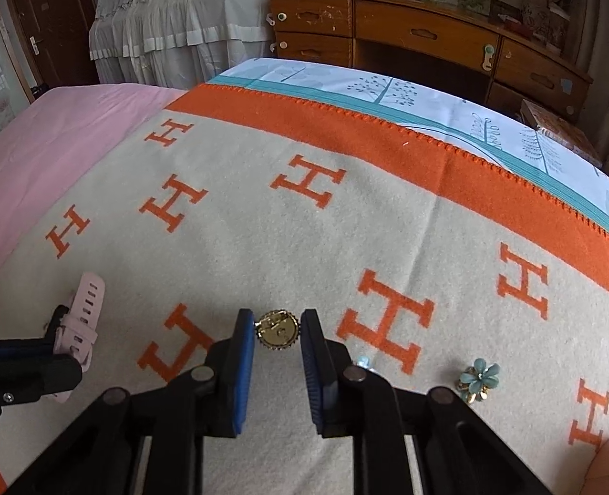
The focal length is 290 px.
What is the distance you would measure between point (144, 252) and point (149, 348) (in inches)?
2.76

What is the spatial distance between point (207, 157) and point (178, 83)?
1.346 metres

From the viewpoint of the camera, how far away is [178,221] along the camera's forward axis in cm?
19.2

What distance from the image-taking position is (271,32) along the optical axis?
98.6 centimetres

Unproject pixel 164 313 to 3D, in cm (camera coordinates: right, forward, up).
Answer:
(-8.0, 15.1, -3.9)

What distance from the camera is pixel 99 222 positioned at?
197 millimetres

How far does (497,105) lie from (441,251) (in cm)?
90.3

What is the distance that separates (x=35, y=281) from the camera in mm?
163

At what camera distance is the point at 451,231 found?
180 millimetres

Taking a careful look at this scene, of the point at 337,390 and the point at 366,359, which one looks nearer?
the point at 337,390

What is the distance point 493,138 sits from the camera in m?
0.254

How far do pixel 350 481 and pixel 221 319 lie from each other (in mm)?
108

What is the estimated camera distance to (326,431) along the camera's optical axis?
68 mm

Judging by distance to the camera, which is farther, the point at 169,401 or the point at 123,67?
the point at 123,67

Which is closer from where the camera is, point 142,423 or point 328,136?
point 142,423

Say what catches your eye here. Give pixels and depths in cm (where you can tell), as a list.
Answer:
- wooden desk (418, 37): 70.7 cm
- pink sheet (13, 180)
- blue flower earring (478, 378): 11.3 cm
- round gold brooch (276, 329): 12.4 cm

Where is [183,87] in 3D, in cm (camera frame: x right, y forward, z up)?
(-59.4, 121.6, 81.2)

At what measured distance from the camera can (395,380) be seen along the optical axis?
0.419 ft
